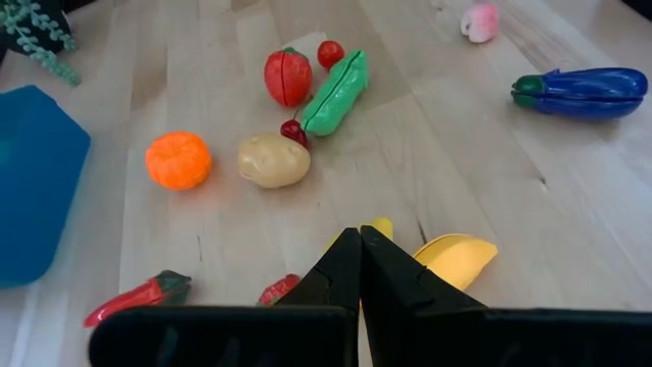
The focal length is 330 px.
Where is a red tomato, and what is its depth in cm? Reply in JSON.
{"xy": [287, 77], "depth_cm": 28.2}
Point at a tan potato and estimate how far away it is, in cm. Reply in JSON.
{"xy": [272, 161], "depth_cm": 24.2}
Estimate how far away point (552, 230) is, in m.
0.202
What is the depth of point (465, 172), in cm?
23.4
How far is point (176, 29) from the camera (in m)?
0.428
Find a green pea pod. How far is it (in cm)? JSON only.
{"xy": [333, 94], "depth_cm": 26.3}
